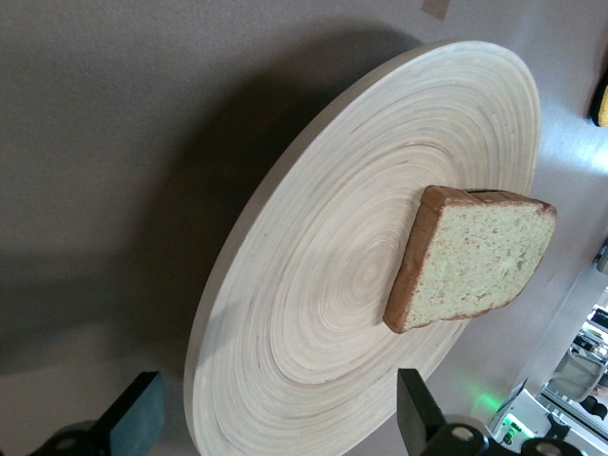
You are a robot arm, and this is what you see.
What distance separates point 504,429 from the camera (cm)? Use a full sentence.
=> Looking through the camera, point 504,429 is about 110.2 cm away.
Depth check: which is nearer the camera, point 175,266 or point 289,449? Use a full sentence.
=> Between point 289,449 and point 175,266, the nearer to the camera turns out to be point 175,266.
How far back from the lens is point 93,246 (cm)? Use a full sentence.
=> Measured from the camera, point 93,246 is 15.4 cm away.
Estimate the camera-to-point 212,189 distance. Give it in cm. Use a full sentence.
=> The camera is separated from point 212,189 by 17.9 cm.
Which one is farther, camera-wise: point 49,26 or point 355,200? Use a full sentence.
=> Ranking point 49,26 and point 355,200 by depth, the farther comes out as point 355,200.
